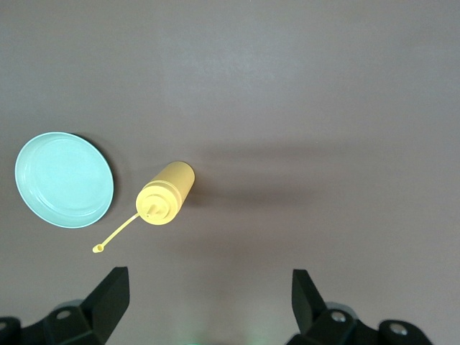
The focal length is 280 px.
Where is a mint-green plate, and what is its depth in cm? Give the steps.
Position in the image: (65, 180)
Edge pixels: (27, 142), (101, 217)
Apparent span = √((101 − 27)² + (217 − 142)²) = 105 px
True span ≈ 19.9 cm
Distance = focal length × true span / apparent span = 280 × 19.9 / 105 = 53.1 cm
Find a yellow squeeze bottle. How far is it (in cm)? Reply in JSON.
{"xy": [160, 199], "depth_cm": 39.0}
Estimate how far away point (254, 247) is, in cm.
59.2
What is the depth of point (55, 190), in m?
0.572
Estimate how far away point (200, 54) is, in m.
0.499
